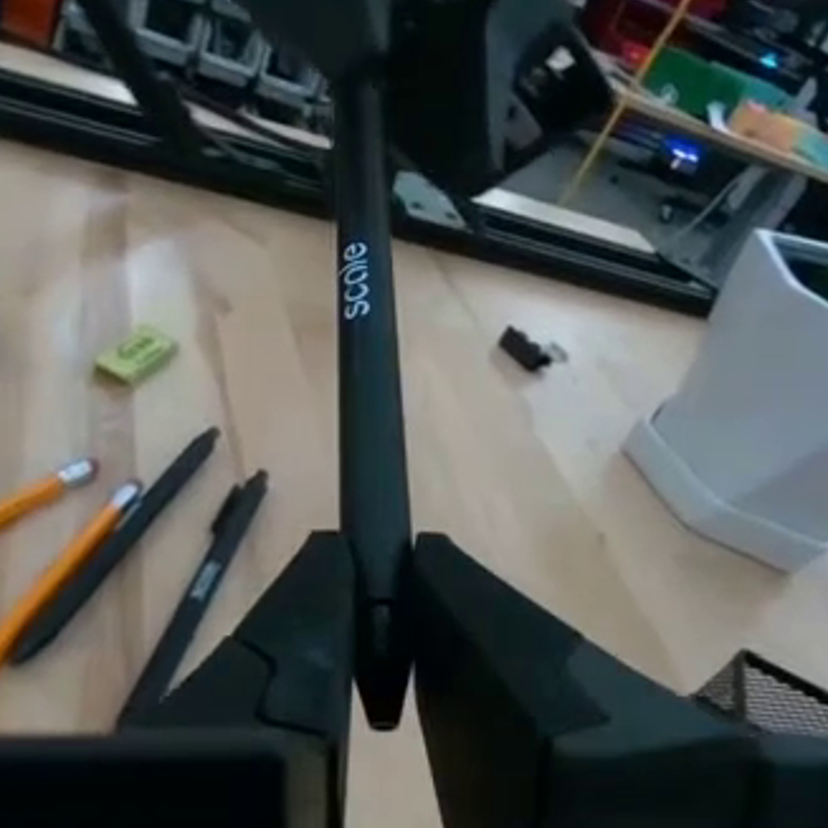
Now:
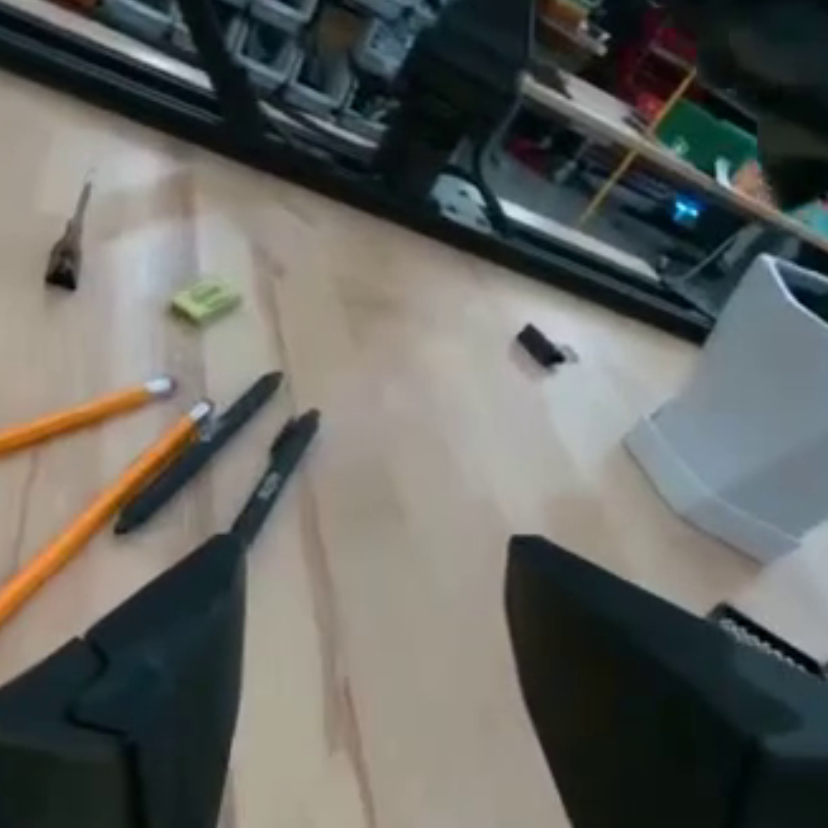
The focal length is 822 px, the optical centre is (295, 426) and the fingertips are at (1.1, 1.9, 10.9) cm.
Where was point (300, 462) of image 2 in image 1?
[243, 540]
